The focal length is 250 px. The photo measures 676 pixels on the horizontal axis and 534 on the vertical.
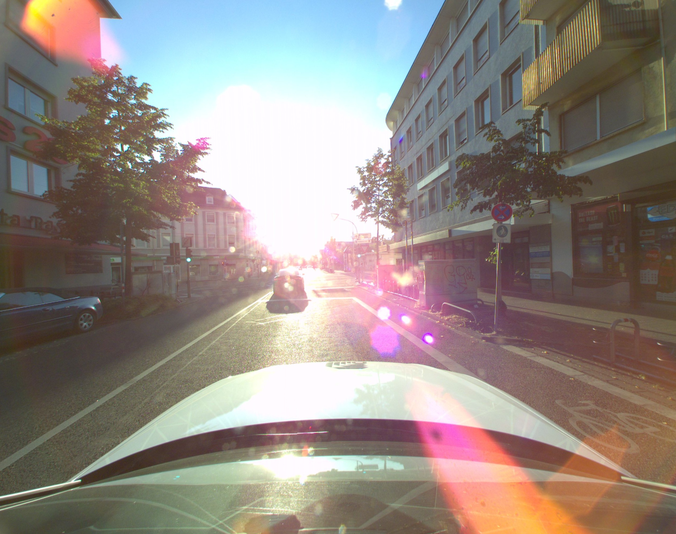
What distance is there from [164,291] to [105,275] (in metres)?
4.36

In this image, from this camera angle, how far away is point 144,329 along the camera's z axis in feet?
22.8

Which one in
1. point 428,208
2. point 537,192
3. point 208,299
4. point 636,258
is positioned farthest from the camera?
point 428,208

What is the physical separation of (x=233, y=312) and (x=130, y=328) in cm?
286

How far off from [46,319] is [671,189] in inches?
591

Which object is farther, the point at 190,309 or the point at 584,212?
the point at 190,309

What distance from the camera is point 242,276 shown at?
41.3 meters

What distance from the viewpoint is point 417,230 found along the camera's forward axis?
20.7 m

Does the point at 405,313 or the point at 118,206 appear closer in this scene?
the point at 405,313

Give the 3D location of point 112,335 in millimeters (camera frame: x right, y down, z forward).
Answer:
(-5889, 1770, 6465)

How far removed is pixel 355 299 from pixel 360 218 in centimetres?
636

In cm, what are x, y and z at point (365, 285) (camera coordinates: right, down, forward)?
(176, 148, 1942)

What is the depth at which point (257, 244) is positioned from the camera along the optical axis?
5252 centimetres

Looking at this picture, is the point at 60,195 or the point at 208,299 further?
the point at 208,299

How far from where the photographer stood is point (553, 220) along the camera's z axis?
30.5ft

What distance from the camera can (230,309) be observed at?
32.4 feet

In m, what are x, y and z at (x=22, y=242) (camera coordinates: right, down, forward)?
(-10.95, -0.77, 8.66)

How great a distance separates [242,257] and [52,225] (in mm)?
30468

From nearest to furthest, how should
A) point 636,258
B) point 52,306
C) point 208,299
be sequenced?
1. point 52,306
2. point 636,258
3. point 208,299

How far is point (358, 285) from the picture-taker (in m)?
19.0

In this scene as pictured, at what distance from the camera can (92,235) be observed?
9.54m

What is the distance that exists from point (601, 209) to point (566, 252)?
1.65m

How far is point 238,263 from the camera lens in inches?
1615
